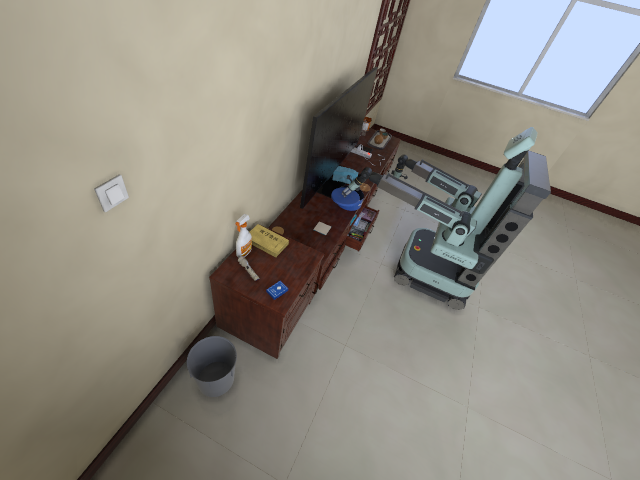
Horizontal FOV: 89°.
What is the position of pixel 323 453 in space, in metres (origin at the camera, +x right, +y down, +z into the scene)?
(0.018, 1.090, 1.655)

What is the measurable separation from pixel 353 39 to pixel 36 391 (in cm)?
251.2

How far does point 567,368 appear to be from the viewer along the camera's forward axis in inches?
87.52

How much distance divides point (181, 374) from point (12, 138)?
1.50m

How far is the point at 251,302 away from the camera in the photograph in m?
1.65

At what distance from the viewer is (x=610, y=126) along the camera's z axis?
10.585ft

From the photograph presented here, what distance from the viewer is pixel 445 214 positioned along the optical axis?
198.8cm

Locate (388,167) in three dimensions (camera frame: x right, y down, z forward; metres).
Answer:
(0.693, -0.733, 3.279)

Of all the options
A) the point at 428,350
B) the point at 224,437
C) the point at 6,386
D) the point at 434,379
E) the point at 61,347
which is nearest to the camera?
the point at 6,386

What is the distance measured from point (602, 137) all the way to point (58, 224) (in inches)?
175.00

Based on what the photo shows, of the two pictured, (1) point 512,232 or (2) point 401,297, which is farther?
(2) point 401,297

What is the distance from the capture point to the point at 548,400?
2041mm

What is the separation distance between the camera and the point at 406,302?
2.40 metres

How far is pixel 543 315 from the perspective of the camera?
2.52 meters

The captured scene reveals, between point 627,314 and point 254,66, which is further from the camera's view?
point 627,314

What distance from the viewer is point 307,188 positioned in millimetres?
2108

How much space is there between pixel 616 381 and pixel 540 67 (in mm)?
2870

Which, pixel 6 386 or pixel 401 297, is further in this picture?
pixel 401 297

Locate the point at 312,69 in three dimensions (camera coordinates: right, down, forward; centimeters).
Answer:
(-4.3, -97.6, 185.5)

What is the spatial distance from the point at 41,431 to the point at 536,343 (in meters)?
2.78

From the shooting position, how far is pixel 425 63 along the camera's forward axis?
3.56 metres

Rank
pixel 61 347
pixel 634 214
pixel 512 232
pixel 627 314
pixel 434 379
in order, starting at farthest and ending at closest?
pixel 634 214
pixel 627 314
pixel 434 379
pixel 512 232
pixel 61 347

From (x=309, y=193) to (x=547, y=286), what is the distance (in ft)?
7.19
